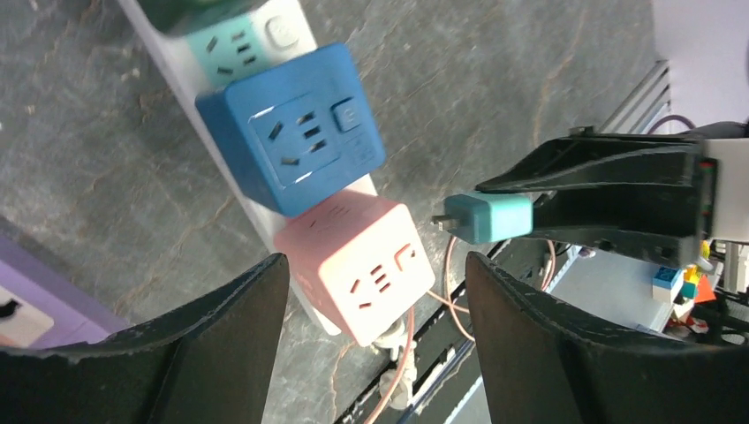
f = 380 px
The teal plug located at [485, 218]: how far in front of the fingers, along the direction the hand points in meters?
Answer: 0.065 m
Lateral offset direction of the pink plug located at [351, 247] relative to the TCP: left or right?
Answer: left
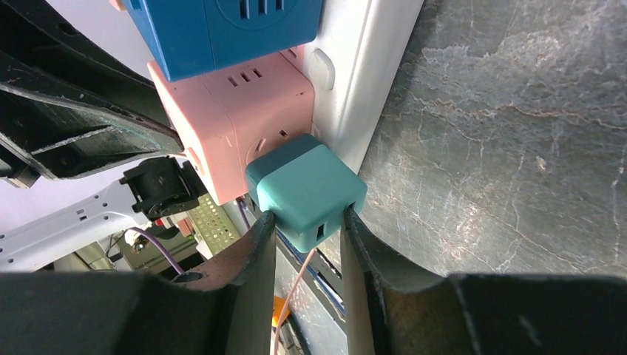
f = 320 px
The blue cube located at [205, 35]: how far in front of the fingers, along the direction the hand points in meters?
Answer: 0.014 m
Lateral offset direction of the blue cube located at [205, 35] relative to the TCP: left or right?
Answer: left
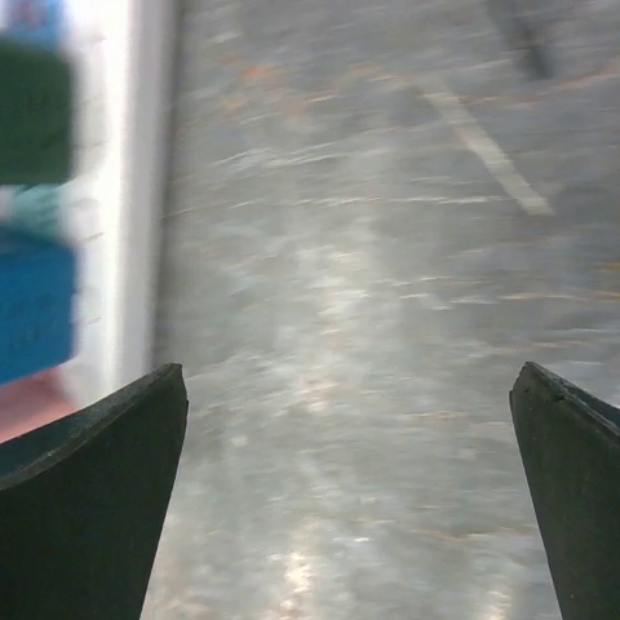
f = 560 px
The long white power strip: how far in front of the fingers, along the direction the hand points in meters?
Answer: 0.150 m
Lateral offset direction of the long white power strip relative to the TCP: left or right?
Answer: left
